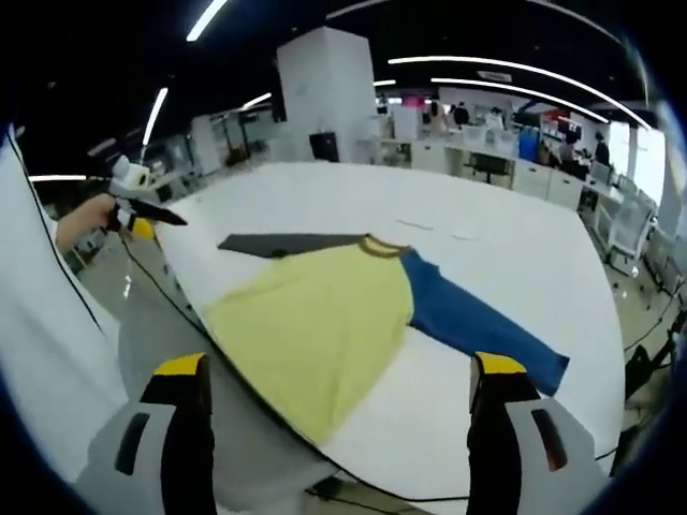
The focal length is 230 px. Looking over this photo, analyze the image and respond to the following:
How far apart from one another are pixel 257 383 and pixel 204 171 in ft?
20.613

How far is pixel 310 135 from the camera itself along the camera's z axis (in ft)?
8.726

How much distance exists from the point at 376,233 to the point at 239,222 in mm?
534

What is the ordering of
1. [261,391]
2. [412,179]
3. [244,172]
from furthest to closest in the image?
[244,172] > [412,179] > [261,391]

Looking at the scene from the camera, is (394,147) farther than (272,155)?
Yes

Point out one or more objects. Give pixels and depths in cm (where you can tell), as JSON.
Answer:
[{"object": "shirt", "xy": [311, 327], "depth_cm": 38.0}, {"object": "grey sleeve", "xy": [284, 245], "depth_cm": 62.7}, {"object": "thin dark cable", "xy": [161, 284]}, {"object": "blue sleeve", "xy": [478, 322], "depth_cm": 33.3}]

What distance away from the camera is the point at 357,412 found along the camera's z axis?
0.817 ft

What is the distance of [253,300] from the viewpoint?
450mm

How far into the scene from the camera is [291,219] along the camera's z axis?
769 millimetres

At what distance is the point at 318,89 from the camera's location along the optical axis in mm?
2534

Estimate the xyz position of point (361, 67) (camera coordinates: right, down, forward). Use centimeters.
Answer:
(33.0, -290.5, 255.0)

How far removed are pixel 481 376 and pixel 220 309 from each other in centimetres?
48.5

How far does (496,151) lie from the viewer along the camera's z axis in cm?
175.6

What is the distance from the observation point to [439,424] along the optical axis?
21.3 cm

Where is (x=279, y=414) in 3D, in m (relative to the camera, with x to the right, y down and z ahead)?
(-0.083, 0.218, 0.255)

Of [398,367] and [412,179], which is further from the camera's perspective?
[412,179]

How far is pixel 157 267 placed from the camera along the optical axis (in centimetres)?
62.6

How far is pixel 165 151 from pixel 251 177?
189.19 inches
